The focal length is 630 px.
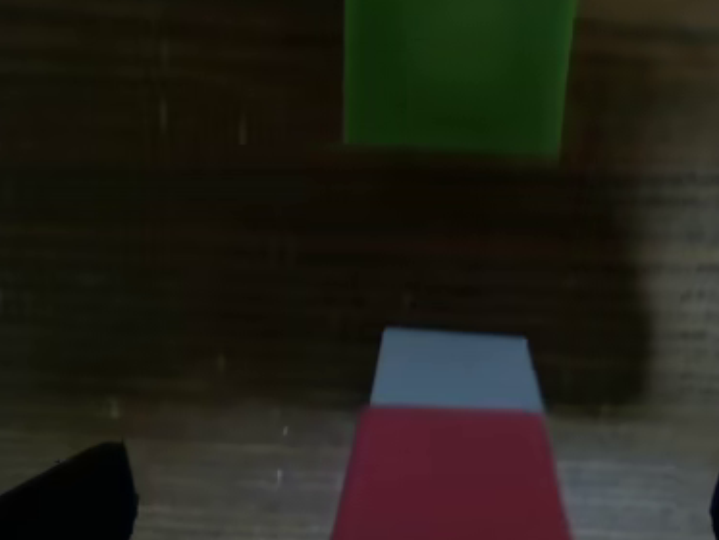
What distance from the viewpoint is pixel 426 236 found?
0.349 feet

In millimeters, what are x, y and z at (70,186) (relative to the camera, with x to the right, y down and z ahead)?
(-49, -14, 111)

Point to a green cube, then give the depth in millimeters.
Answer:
(461, 29), 69 millimeters

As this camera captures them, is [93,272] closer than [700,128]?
No

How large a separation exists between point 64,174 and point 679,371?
0.373 ft

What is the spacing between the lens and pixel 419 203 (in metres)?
0.104

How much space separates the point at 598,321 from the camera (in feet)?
0.354

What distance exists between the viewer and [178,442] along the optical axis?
127 millimetres

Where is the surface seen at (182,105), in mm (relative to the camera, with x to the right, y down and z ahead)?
(-28, -27, 104)

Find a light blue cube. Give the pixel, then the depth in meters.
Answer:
(459,371), 0.099 meters

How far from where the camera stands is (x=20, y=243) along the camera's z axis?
0.116 metres

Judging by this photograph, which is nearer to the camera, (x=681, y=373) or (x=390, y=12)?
(x=390, y=12)

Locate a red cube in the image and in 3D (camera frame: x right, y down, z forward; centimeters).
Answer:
(453, 506), at (1.1, 2.6, 7.0)

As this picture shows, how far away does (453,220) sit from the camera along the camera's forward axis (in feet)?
0.343

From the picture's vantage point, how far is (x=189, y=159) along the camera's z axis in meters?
0.107

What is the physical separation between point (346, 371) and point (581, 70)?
66 millimetres

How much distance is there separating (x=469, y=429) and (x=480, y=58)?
4.7 cm

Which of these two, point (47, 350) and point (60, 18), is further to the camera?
point (47, 350)

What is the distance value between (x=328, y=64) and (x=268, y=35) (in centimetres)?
1.0

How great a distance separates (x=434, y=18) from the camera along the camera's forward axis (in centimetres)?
6.9
